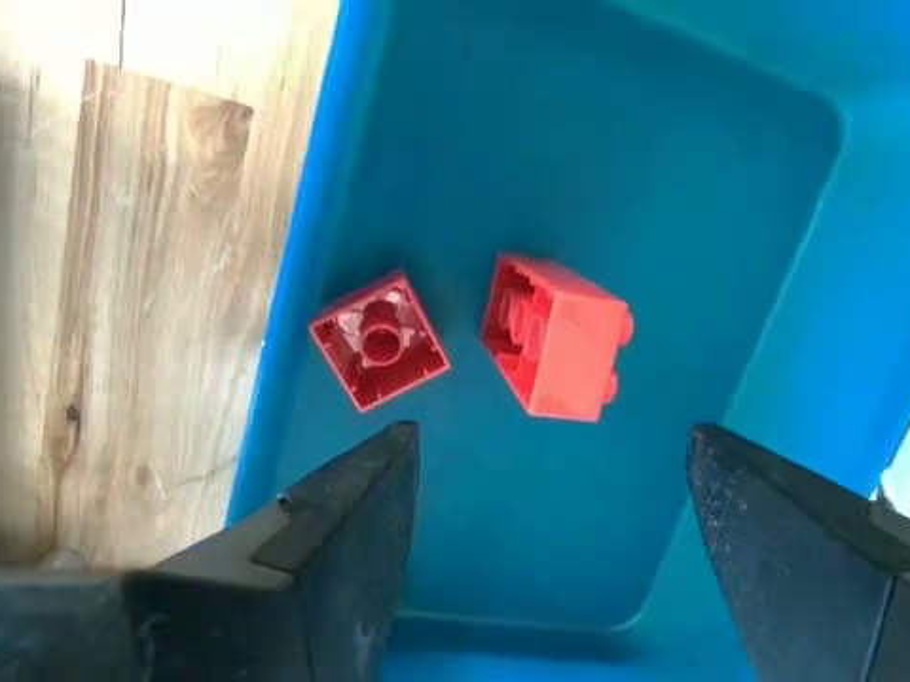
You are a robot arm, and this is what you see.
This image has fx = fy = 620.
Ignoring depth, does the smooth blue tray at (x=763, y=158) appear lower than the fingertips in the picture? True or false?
False.
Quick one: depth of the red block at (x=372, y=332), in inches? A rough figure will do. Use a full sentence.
The estimated depth of the red block at (x=372, y=332) from the camera is 7 inches.
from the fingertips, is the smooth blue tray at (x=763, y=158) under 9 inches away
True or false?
True.
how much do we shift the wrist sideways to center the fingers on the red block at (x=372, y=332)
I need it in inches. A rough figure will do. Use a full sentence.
With respect to the gripper tips, the lateral displacement of the red block at (x=372, y=332) is 2 inches left.
